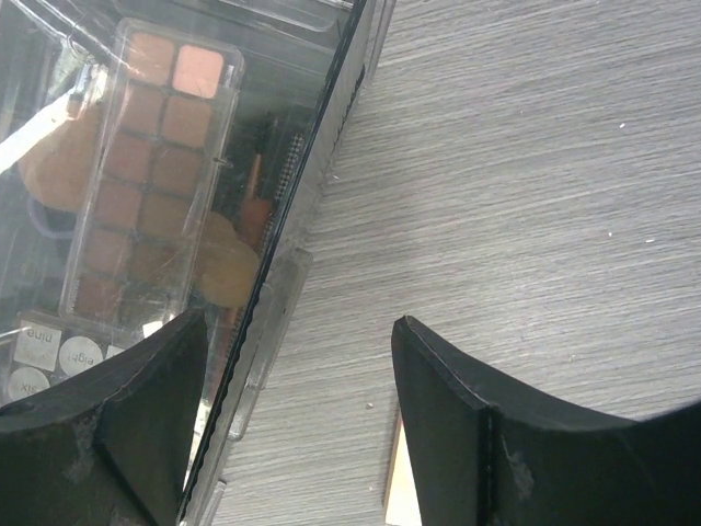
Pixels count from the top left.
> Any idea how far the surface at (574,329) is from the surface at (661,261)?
roughly 2.3in
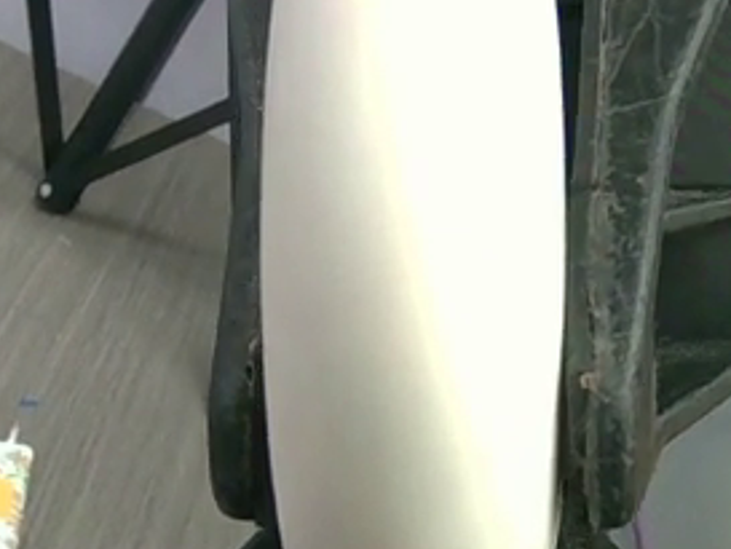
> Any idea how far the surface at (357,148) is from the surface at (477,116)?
roughly 0.4in
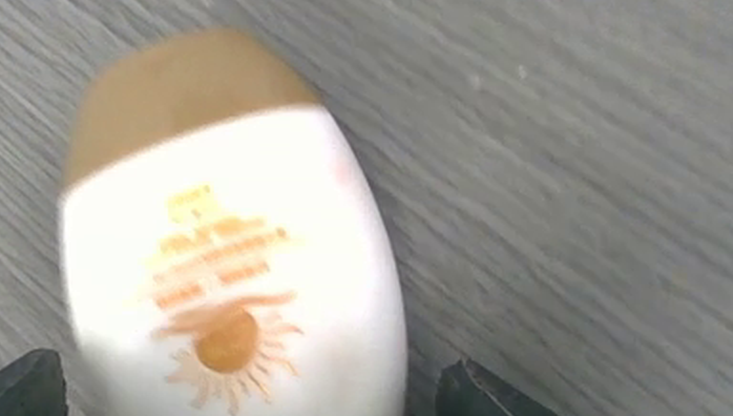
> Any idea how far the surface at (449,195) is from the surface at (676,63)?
roughly 2.0in
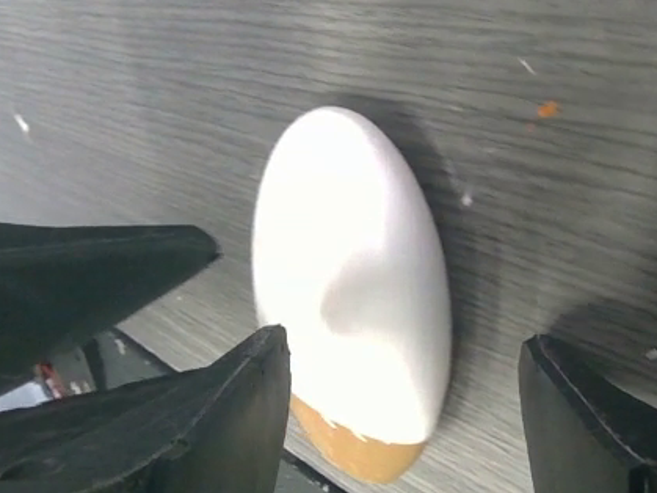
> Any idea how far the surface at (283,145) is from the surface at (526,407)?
roughly 3.2in
